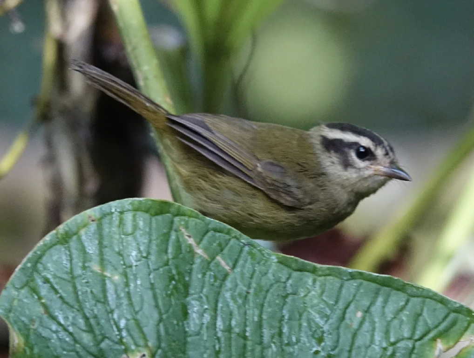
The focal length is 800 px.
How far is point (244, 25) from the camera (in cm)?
28.5
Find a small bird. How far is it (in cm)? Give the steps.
Location: (262, 167)
Opposite edges: (71, 67), (409, 179)
Size in pixels = sqrt((409 - 71)**2 + (179 - 67)**2) = 356 px
Real size ~ 12.6 cm
Depth = focal length * real size / size in pixels = 800 * 12.6 / 356 = 28.3 cm
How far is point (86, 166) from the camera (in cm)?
31.1
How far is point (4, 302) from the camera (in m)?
0.202
